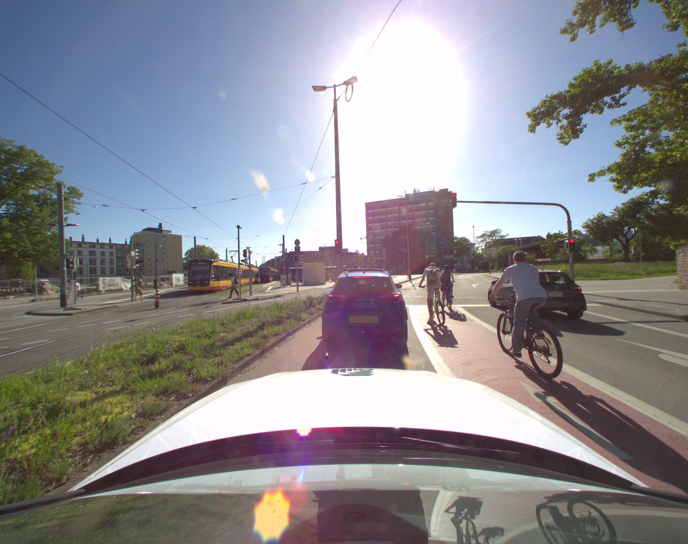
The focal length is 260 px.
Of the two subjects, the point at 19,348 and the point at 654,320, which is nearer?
the point at 19,348

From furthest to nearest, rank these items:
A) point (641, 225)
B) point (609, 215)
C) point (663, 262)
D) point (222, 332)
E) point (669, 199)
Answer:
point (609, 215)
point (663, 262)
point (641, 225)
point (669, 199)
point (222, 332)

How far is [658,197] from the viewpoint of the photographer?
11.5 m

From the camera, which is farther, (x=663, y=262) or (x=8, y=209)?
(x=8, y=209)

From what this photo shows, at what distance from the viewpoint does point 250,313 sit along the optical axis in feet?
26.4

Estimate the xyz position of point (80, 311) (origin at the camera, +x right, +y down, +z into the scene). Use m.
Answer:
(-13.44, 2.02, 12.91)

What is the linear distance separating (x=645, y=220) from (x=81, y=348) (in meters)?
22.2

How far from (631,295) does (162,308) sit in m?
23.3

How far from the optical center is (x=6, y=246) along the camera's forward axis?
30.5 m

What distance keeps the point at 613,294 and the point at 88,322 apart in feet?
77.7

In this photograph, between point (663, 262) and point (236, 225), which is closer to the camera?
point (236, 225)

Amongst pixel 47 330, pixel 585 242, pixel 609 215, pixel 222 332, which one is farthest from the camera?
pixel 585 242

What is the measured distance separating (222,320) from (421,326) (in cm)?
545

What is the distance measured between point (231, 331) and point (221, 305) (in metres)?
9.30

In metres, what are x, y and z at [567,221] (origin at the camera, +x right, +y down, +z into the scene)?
(13.03, -2.89, 15.36)

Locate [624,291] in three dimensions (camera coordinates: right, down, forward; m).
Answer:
(14.97, 1.11, 13.97)

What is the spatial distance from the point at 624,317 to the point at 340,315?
891 cm

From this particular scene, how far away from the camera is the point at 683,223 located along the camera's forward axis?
11.3 m

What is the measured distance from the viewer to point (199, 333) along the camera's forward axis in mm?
5521

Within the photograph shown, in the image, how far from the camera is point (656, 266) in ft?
94.7

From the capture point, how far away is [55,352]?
18.8 ft

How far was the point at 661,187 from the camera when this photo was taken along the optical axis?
11.6 metres

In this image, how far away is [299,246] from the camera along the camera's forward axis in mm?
22569
